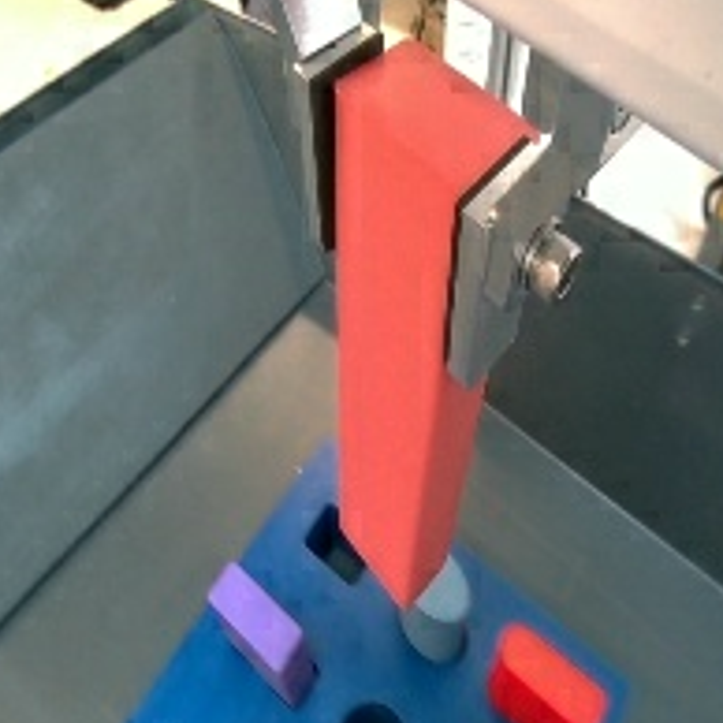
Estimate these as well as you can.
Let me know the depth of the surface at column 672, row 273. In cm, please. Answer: 35.6 centimeters
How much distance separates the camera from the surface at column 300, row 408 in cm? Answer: 49.5 centimeters
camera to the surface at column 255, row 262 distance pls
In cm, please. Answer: 53.4 centimeters
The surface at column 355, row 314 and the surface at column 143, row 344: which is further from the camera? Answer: The surface at column 143, row 344
